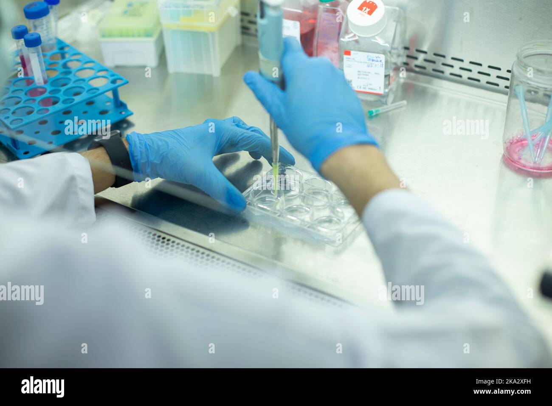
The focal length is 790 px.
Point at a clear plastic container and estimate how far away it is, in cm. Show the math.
Pixel: (302, 206)
Opposite edges: (246, 190), (358, 224)
Size in the image = √((358 - 246)² + (224 - 190)²) = 117 px
Physical size ≈ 12.8 cm
Depth = focal length · physical size / size in the image = 790 · 12.8 / 117 = 86.4 cm
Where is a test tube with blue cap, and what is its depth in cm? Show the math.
Pixel: (36, 57)
Opposite edges: (31, 32), (42, 84)
Size in the image = √((42 - 31)² + (84 - 32)²) = 53 px
Physical size ≈ 6.5 cm
Depth = focal length · physical size / size in the image = 790 · 6.5 / 53 = 96.9 cm
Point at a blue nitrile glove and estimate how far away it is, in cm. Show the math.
Pixel: (199, 155)
Opposite edges: (131, 157), (290, 155)
Size in the image = √((290 - 131)² + (157 - 155)²) = 159 px
Physical size ≈ 18.0 cm
Depth = focal length · physical size / size in the image = 790 · 18.0 / 159 = 89.4 cm
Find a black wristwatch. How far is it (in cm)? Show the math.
Pixel: (116, 156)
Opposite edges: (103, 135), (128, 183)
Size in the image = √((128 - 103)² + (183 - 135)²) = 54 px
Physical size ≈ 6.1 cm
Depth = focal length · physical size / size in the image = 790 · 6.1 / 54 = 89.2 cm
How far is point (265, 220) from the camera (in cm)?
86.2
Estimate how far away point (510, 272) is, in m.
0.80
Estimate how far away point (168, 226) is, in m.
0.85
